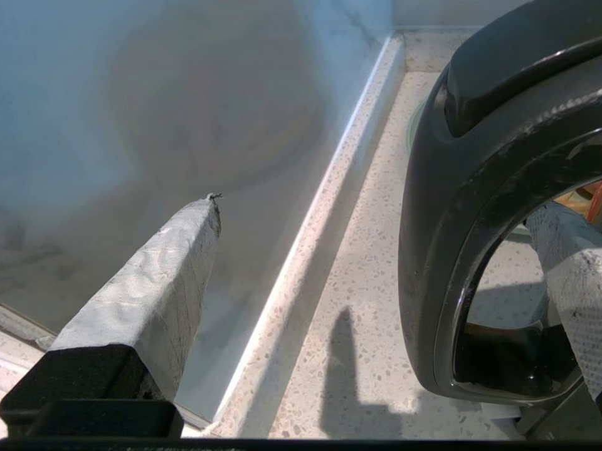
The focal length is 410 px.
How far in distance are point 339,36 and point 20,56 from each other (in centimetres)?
24.5

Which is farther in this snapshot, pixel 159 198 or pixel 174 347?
pixel 159 198

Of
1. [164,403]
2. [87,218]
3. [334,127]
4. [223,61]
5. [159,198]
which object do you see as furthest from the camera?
[334,127]

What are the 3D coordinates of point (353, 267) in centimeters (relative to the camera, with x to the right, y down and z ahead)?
(4.0, 3.2, 30.4)

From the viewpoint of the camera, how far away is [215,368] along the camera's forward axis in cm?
21.2

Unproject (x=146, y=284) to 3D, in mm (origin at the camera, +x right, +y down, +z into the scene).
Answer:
(-34, 13, 93)

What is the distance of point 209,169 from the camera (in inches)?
7.91

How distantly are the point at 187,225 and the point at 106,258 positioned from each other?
5.4cm

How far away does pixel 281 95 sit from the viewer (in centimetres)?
25.2

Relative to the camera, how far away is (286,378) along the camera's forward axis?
0.838 feet

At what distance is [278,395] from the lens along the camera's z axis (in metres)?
0.249

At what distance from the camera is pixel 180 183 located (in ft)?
0.605

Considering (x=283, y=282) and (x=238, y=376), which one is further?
(x=283, y=282)

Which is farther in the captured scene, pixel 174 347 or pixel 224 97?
pixel 224 97

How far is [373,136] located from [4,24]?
292mm

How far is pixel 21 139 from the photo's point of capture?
4.80 inches

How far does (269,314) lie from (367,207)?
0.443 feet

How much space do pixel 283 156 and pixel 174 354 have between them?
0.601 feet

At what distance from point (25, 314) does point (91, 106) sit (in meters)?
0.068

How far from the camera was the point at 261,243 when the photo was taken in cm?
24.7

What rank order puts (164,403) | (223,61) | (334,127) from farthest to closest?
(334,127), (223,61), (164,403)

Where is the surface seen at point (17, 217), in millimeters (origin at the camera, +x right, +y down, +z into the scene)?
(-80, -2, 122)

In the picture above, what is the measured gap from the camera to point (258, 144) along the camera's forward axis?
23.6 cm
